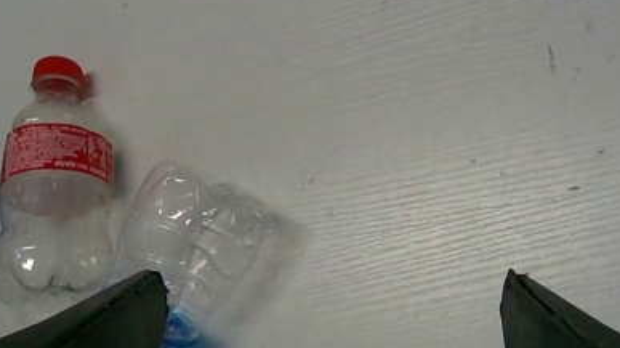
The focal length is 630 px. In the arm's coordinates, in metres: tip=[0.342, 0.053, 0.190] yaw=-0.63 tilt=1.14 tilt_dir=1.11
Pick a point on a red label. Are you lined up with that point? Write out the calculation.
Red label: pixel (36, 145)
Spot straight below the gripper: (465, 327)
Offset right in the image ≈ -0.228 m
Offset up in the image ≈ 0.099 m
Image right, in the arm's axes = (cos(yaw), sin(yaw)) = (cos(-0.63), sin(-0.63)) = (0.808, -0.589)
Image up, in the arm's axes = (-sin(yaw), cos(yaw)) = (0.589, 0.808)
Move = offset right * image right + offset up * image up = -0.228 * (0.808, -0.589) + 0.099 * (0.589, 0.808) = (-0.126, 0.214) m
Target = tip + move = (0.342, 0.053) + (-0.126, 0.214) = (0.216, 0.267) m
Length of the move = sqrt((-0.126)^2 + 0.214^2) = 0.248 m
Lined up (within 0.02 m)? 0.248 >= 0.02, so no
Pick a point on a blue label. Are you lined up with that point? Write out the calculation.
Blue label: pixel (183, 335)
Spot straight below the gripper: (465, 327)
Offset right in the image ≈ -0.140 m
Offset up in the image ≈ -0.006 m
Image right, in the arm's axes = (cos(yaw), sin(yaw)) = (cos(-0.63), sin(-0.63)) = (0.808, -0.589)
Image up, in the arm's axes = (-sin(yaw), cos(yaw)) = (0.589, 0.808)
Move = offset right * image right + offset up * image up = -0.140 * (0.808, -0.589) + (-0.006) * (0.589, 0.808) = (-0.117, 0.078) m
Target = tip + move = (0.342, 0.053) + (-0.117, 0.078) = (0.225, 0.131) m
Length of the move = sqrt((-0.117)^2 + 0.078^2) = 0.141 m
Lined up (within 0.02 m)? 0.141 >= 0.02, so no
